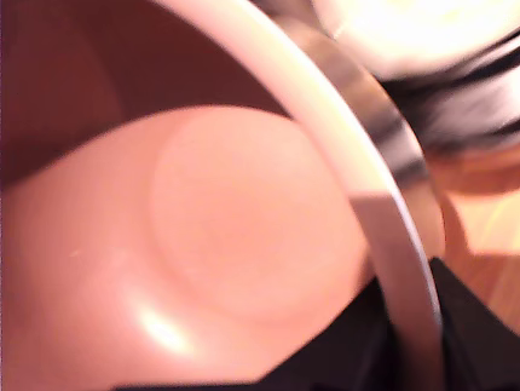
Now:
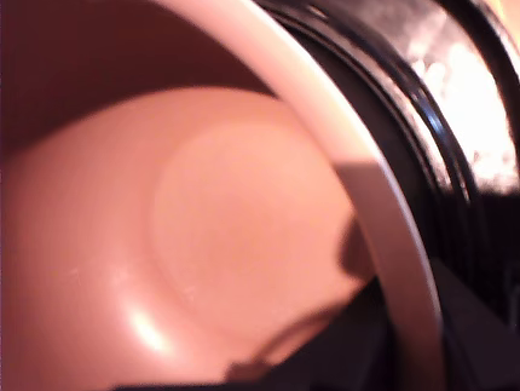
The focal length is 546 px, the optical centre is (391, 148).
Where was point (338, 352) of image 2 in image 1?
on the gripper
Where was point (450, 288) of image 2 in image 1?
on the gripper
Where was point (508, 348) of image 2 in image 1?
on the gripper
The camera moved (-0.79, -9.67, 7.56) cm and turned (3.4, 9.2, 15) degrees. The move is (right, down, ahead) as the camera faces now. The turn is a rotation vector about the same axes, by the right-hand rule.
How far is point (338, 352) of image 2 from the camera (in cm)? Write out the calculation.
Match in image 1: it moves with the camera, so can't triangulate
Depth by eye ≈ 8.8 cm
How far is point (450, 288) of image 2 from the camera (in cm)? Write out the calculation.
Match in image 1: it moves with the camera, so can't triangulate
Depth by eye ≈ 11.2 cm
